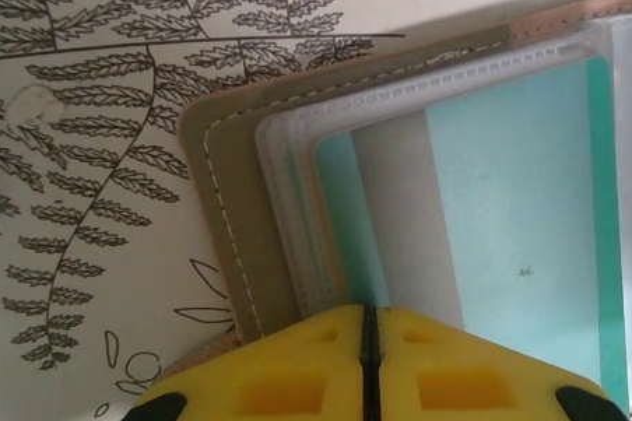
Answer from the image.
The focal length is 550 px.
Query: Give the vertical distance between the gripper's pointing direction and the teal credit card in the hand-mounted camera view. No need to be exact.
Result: 2cm up
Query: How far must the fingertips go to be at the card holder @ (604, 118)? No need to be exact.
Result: 6cm
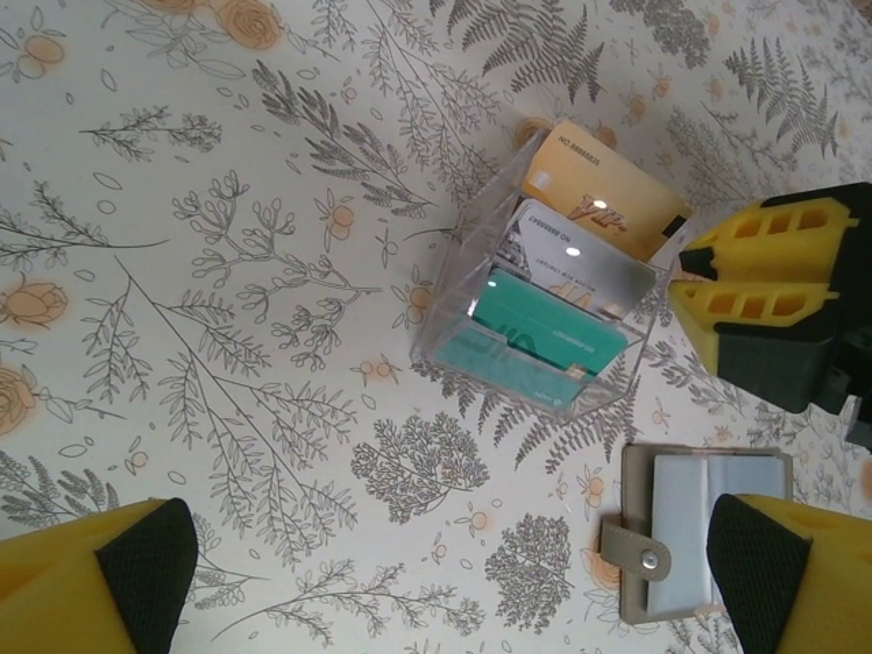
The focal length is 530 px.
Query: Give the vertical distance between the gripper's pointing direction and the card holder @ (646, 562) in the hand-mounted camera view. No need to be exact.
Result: 17cm down
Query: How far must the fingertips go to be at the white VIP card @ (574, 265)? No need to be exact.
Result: 20cm
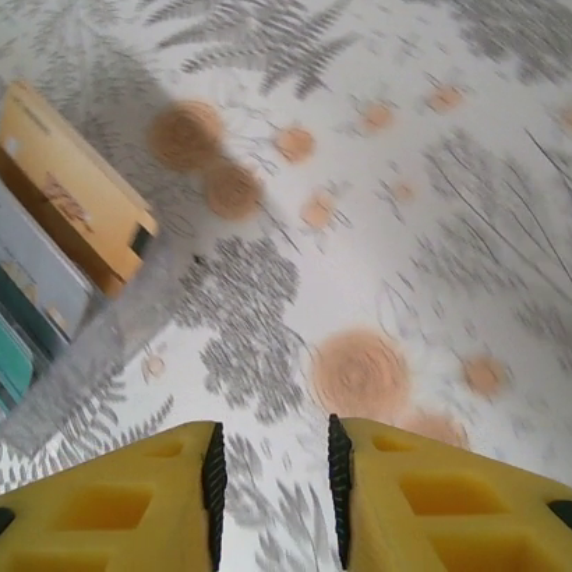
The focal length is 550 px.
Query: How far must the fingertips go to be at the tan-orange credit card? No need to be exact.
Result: 15cm
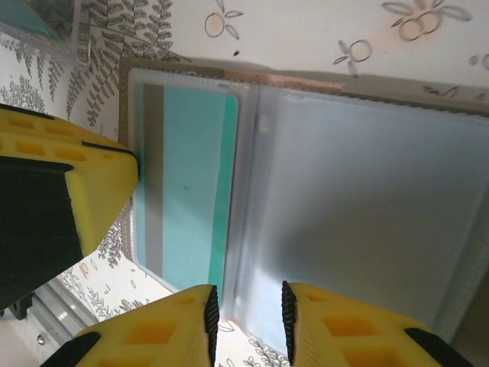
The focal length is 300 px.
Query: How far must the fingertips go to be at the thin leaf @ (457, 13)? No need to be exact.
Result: 9cm
